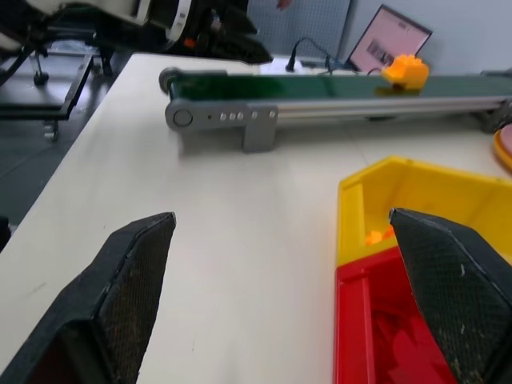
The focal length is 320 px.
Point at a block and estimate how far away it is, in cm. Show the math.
Pixel: (405, 70)
Edge pixels: (393, 58), (421, 89)
Apparent size = √((421 − 393)² + (89 − 58)²) = 42 px
True size ≈ 6.6 cm
Depth = focal length × true size ÷ apparent size = 320 × 6.6 ÷ 42 = 50.3 cm
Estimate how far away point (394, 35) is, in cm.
106.0
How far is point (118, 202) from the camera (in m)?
0.33
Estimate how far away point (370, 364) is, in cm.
18.2
